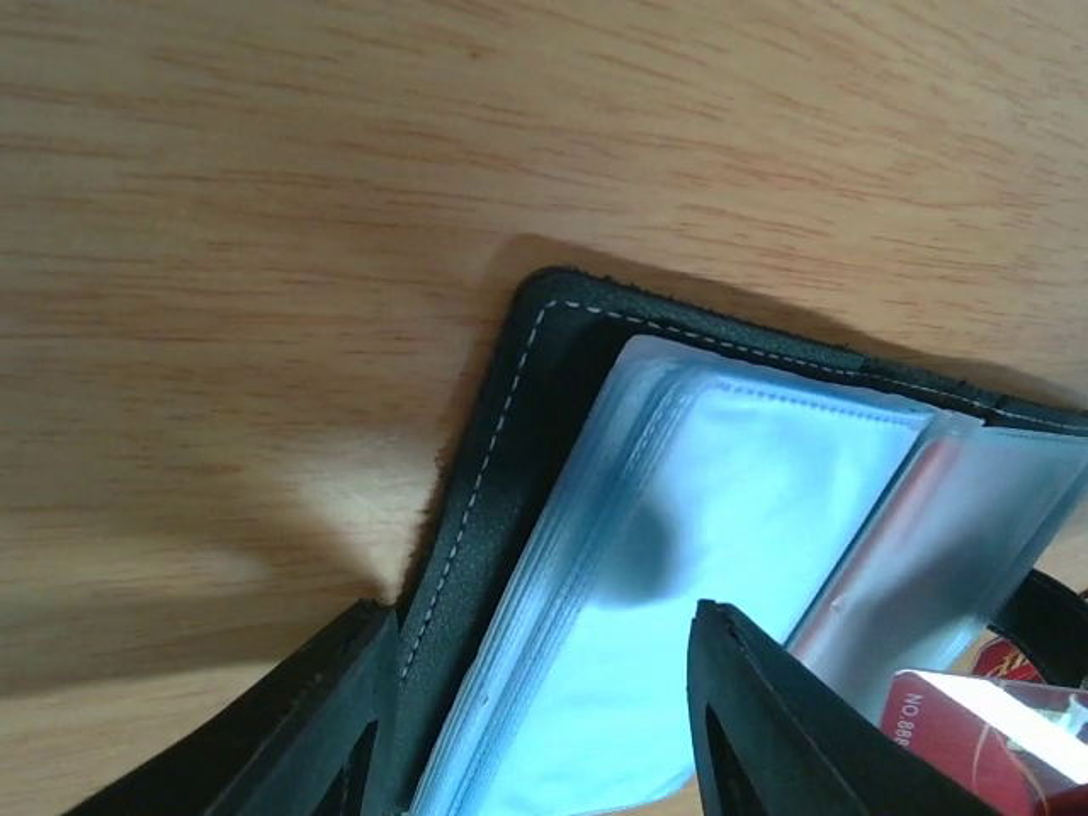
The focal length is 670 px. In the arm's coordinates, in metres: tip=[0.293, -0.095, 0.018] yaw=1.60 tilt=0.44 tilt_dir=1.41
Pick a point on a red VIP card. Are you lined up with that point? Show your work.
Red VIP card: at (1007, 738)
Going straight down, the gripper lands at: (543, 638)
Error right in the picture ≈ 0.094 m
Error up in the picture ≈ -0.049 m
Picture right, in the arm's axes = (cos(yaw), sin(yaw)) = (cos(1.60), sin(1.60)) = (-0.029, 1.000)
Picture up, in the arm's axes = (-sin(yaw), cos(yaw)) = (-1.000, -0.029)
Move = error right * picture right + error up * picture up = 0.094 * (-0.029, 1.000) + (-0.049) * (-1.000, -0.029) = (0.046, 0.095) m
Goal = tip + move = (0.293, -0.095) + (0.046, 0.095) = (0.339, 0.000) m
Length of the move = sqrt(0.046^2 + 0.095^2) = 0.106 m
Lined up (within 0.02 m)? 0.106 >= 0.02, so no
